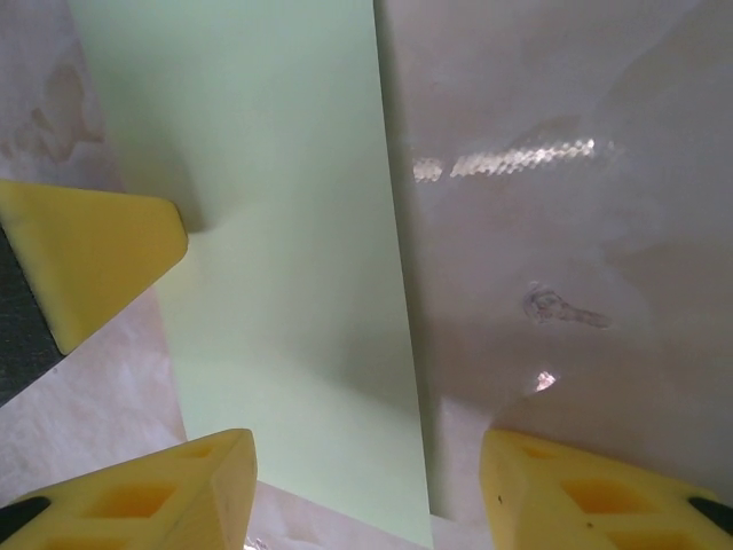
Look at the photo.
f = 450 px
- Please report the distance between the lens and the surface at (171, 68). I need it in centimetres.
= 11.1
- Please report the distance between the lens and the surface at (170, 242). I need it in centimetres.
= 11.1
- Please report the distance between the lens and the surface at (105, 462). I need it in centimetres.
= 20.7
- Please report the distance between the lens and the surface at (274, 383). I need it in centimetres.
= 12.2
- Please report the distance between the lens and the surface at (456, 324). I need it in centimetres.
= 8.7
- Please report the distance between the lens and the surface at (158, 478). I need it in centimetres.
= 7.0
